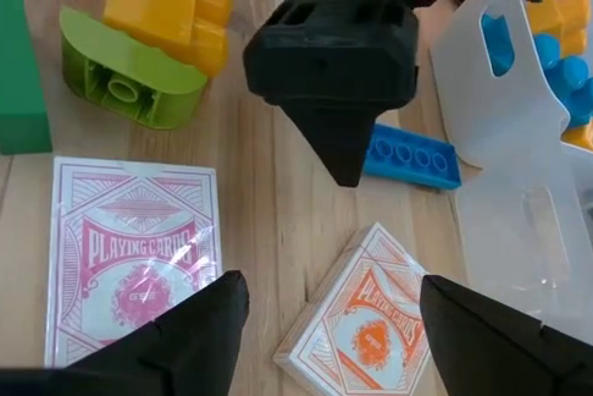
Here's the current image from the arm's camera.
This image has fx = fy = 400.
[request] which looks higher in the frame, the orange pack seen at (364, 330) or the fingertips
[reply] the fingertips
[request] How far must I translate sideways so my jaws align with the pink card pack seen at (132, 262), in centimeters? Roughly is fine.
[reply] left 8 cm
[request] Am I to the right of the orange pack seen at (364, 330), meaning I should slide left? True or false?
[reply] false
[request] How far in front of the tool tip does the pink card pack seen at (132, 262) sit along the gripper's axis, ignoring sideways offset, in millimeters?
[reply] 45 mm
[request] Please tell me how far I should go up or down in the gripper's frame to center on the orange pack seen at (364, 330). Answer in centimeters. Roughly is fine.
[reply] down 6 cm
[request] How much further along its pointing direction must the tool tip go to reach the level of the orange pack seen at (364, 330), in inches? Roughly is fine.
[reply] 3 in
